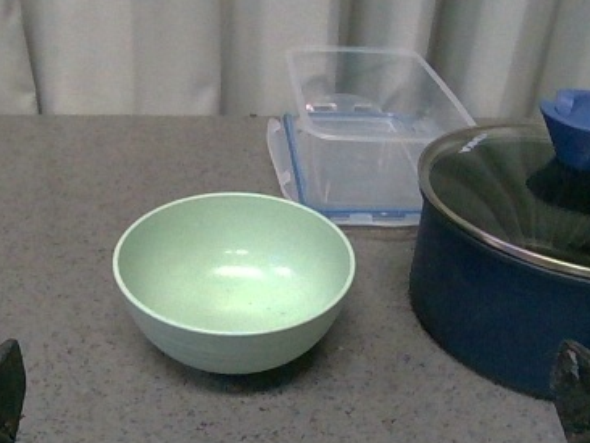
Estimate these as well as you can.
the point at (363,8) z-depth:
69 centimeters.
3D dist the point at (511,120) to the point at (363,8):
21 centimeters.
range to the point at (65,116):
68 centimeters.
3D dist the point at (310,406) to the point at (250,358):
5 centimeters.
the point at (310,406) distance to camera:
35 centimeters.
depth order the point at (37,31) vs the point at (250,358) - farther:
The point at (37,31).
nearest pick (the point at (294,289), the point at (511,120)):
The point at (294,289).
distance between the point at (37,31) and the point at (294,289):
42 centimeters.
